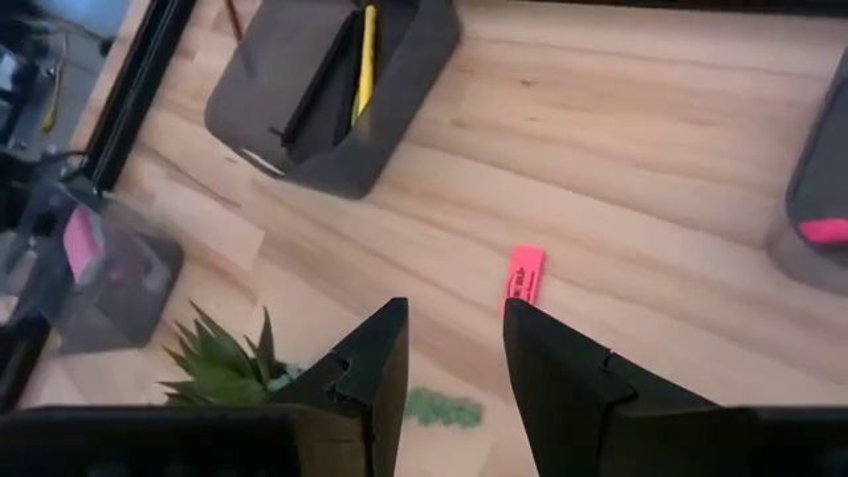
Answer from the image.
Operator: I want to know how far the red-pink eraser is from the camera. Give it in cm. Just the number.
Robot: 27.8
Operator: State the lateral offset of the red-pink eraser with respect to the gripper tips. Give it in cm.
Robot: right: 5.8
